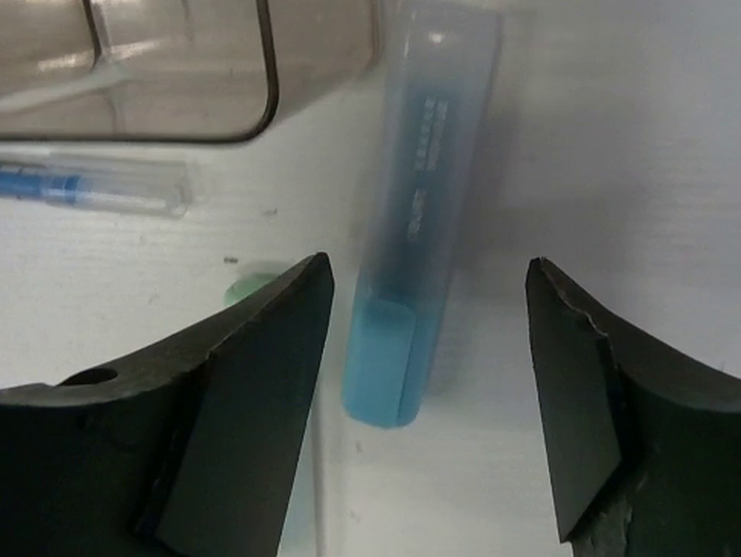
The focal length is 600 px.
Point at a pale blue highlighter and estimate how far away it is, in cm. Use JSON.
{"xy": [441, 74], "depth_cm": 14.3}
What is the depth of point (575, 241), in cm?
15.6
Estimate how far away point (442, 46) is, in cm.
14.1
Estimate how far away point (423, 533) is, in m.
0.204
